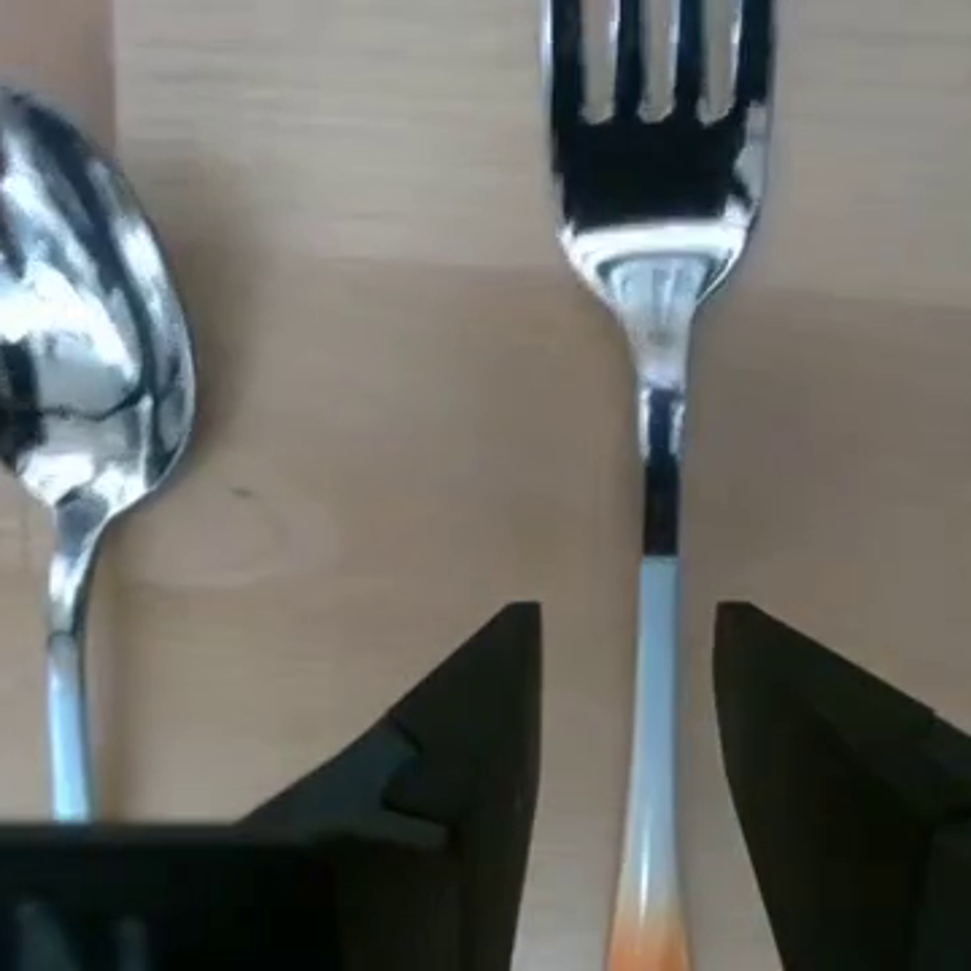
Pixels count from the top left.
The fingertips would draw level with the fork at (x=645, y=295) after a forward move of 0.6 inches.
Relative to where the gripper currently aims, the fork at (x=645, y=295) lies 0.0 inches right and 1.6 inches up.
